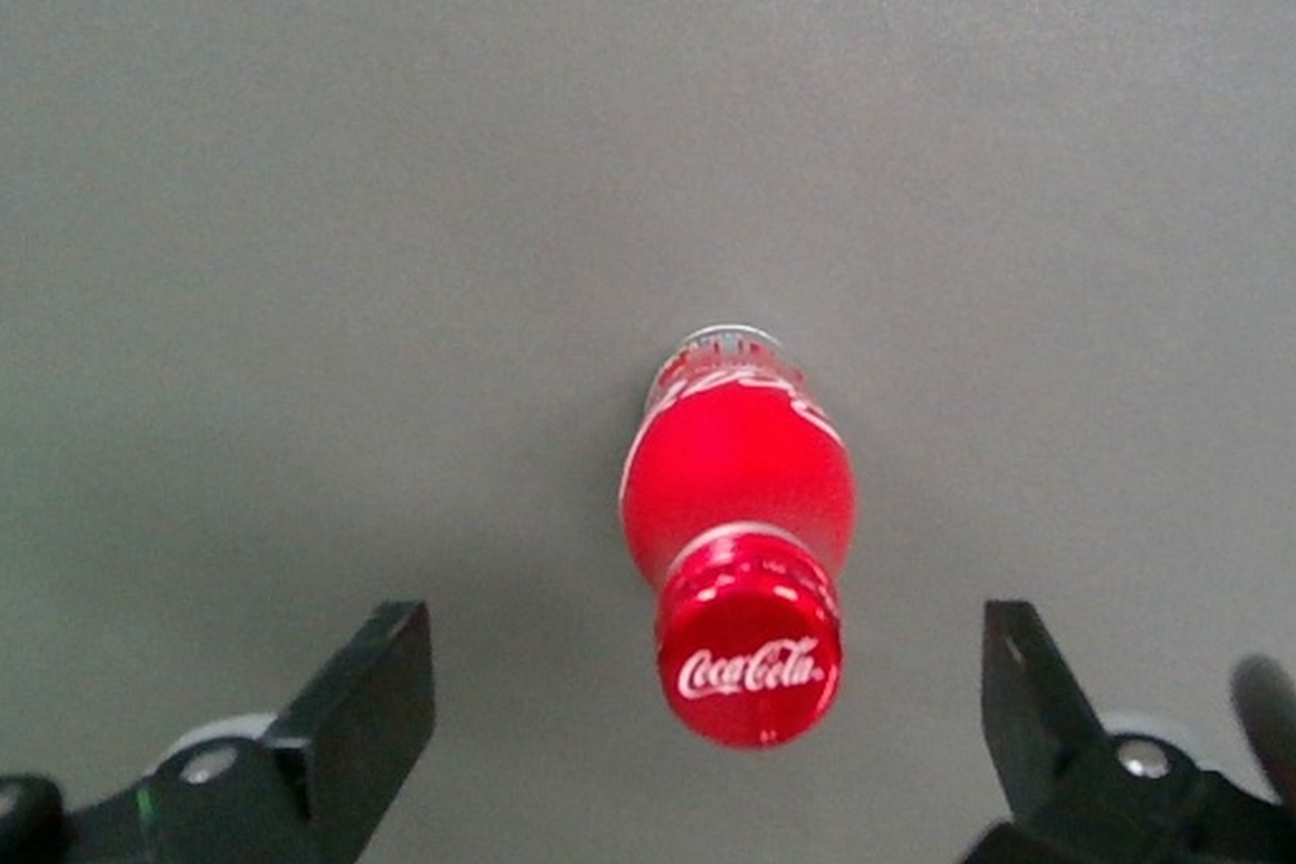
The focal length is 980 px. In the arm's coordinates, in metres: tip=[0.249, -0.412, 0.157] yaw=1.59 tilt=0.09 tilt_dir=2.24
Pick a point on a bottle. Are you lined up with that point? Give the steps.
Bottle: pixel (736, 476)
Where the gripper would land: (695, 608)
Gap right in the picture ~ 0.008 m
Gap up in the picture ~ 0.014 m
Picture right, in the arm's axes = (cos(yaw), sin(yaw)) = (cos(1.59), sin(1.59)) = (-0.019, 1.000)
Picture up, in the arm's axes = (-sin(yaw), cos(yaw)) = (-1.000, -0.019)
Move = gap right * picture right + gap up * picture up = 0.008 * (-0.019, 1.000) + 0.014 * (-1.000, -0.019) = (-0.014, 0.008) m
New position = tip + move = (0.249, -0.412) + (-0.014, 0.008) = (0.235, -0.404) m
Distance to move = sqrt((-0.014)**2 + 0.008**2) = 0.016 m
Lined up (within 0.02 m)? 0.016 < 0.02, so yes
